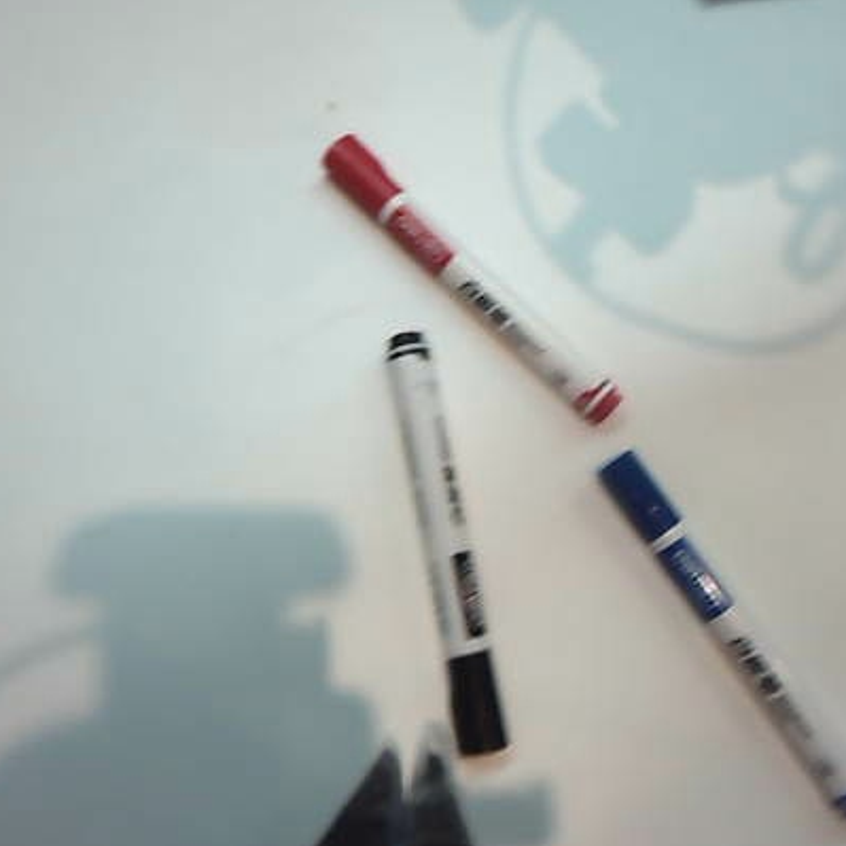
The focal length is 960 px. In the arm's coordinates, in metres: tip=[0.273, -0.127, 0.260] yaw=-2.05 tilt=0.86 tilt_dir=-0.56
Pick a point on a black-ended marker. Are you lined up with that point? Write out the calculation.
Black-ended marker: pixel (476, 711)
Spot straight below the gripper: (403, 765)
Offset right in the picture ≈ 0.022 m
Offset up in the picture ≈ 0.017 m
Picture right, in the arm's axes = (cos(yaw), sin(yaw)) = (cos(-2.05), sin(-2.05)) = (-0.461, -0.887)
Picture up, in the arm's axes = (-sin(yaw), cos(yaw)) = (0.887, -0.461)
Move = offset right × picture right + offset up × picture up = 0.022 × (-0.461, -0.887) + 0.017 × (0.887, -0.461) = (0.005, -0.027) m
Goal = tip + move = (0.273, -0.127) + (0.005, -0.027) = (0.278, -0.154) m
Distance to move = √(0.005² + (-0.027)²) = 0.027 m
Lined up (within 0.02 m)? 0.027 ≥ 0.02, so no
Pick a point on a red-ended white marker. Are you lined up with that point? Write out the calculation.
Red-ended white marker: pixel (348, 160)
Spot straight below the gripper: (403, 765)
Offset right in the picture ≈ -0.032 m
Offset up in the picture ≈ 0.211 m
Picture right, in the arm's axes = (cos(yaw), sin(yaw)) = (cos(-2.05), sin(-2.05)) = (-0.461, -0.887)
Picture up, in the arm's axes = (-sin(yaw), cos(yaw)) = (0.887, -0.461)
Move = offset right × picture right + offset up × picture up = -0.032 × (-0.461, -0.887) + 0.211 × (0.887, -0.461) = (0.202, -0.069) m
Goal = tip + move = (0.273, -0.127) + (0.202, -0.069) = (0.475, -0.196) m
Distance to move = √(0.202² + (-0.069)²) = 0.213 m
Lined up (within 0.02 m)? 0.213 ≥ 0.02, so no
